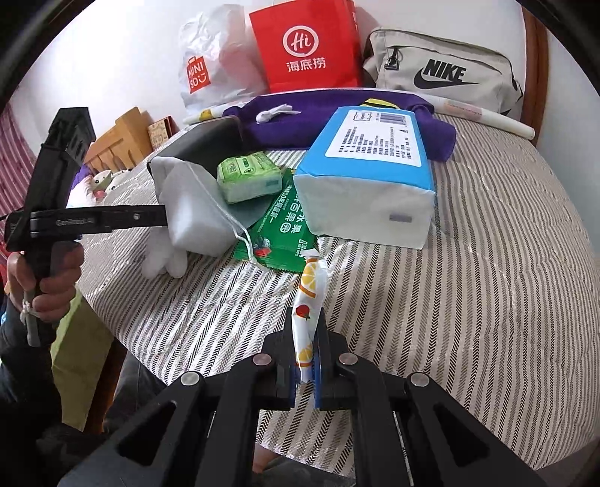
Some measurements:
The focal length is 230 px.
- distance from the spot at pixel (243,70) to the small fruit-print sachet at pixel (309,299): 61.5 centimetres
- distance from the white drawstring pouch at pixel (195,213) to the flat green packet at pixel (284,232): 7.1 centimetres
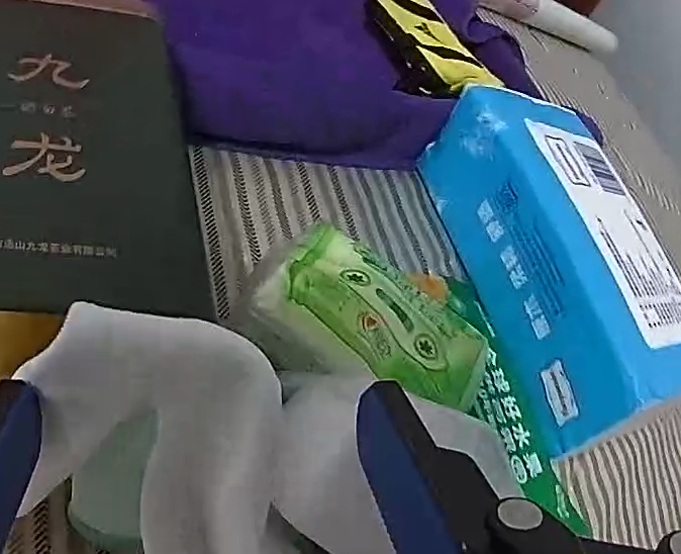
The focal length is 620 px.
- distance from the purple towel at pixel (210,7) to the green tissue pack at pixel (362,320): 21.0 centimetres
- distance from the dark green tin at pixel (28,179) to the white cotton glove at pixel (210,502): 8.4 centimetres
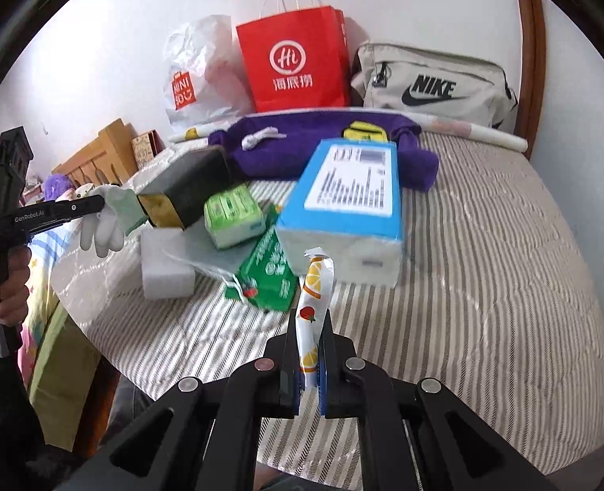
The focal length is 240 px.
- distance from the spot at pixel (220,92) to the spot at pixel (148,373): 59.6 centimetres
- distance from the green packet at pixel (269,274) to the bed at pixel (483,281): 19.3 centimetres
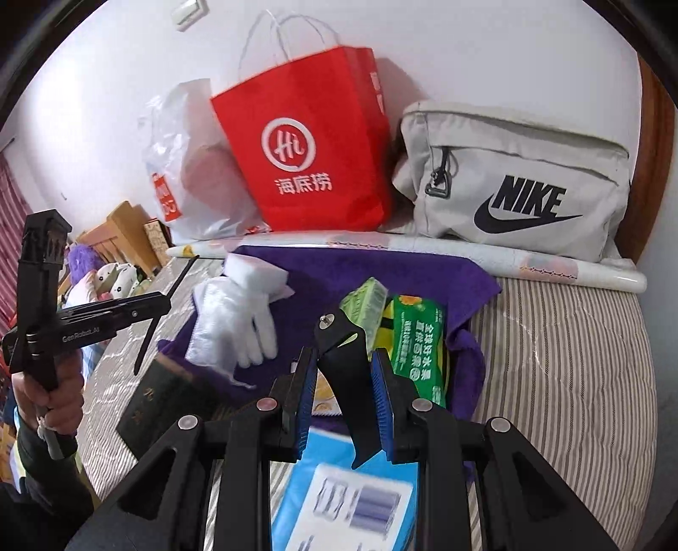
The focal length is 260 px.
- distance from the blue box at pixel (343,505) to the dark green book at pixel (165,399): 19.7 centimetres
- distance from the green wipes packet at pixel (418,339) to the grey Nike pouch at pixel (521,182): 21.2 centimetres
